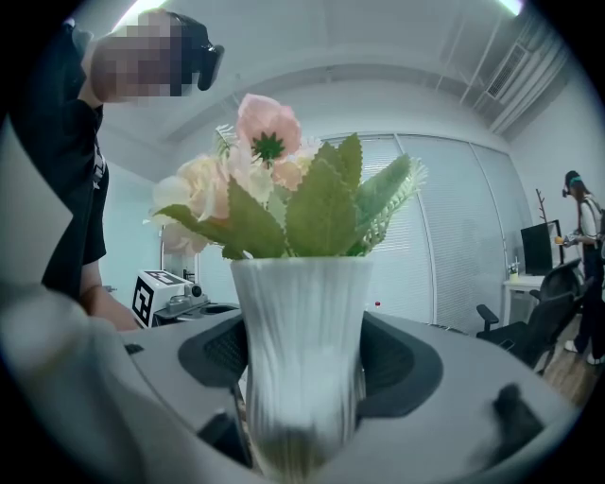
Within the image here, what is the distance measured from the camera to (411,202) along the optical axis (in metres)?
1.021

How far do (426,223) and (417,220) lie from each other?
3.27 inches

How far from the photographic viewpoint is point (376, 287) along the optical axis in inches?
39.81

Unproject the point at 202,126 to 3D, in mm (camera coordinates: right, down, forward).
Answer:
(-1741, -1989, 1756)

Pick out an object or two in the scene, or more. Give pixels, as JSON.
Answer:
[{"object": "flowers", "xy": [283, 198]}]

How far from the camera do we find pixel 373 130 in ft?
3.775

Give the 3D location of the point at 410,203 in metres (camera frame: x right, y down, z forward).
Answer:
(0.904, -0.317, 1.022)

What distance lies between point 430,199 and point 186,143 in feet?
11.715

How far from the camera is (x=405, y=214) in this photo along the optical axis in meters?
1.027

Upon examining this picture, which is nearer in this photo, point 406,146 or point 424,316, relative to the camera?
point 424,316

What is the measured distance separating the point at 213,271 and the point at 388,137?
2.252 metres

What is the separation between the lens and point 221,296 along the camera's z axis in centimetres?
124.9

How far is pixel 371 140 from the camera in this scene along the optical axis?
3.917 feet

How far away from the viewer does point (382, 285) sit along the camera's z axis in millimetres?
1005

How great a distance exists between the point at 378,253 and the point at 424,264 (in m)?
0.413

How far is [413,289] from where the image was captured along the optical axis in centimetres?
94.6
